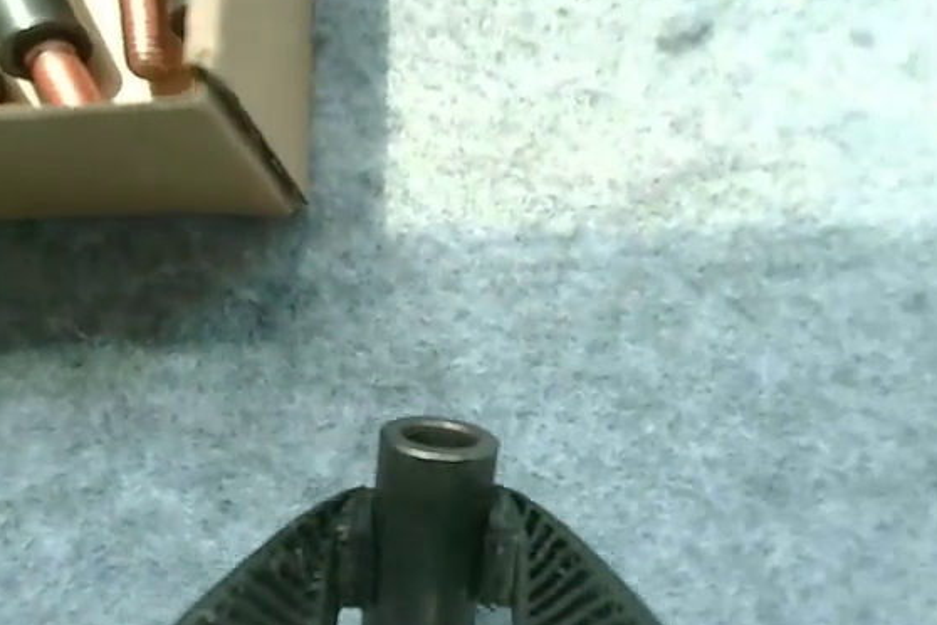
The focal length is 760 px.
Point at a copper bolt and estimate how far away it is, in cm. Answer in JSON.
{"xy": [59, 76], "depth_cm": 14.6}
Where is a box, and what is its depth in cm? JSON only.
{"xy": [220, 148], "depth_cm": 11.9}
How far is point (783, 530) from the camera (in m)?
0.142
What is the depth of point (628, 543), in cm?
14.3
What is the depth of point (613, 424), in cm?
14.6
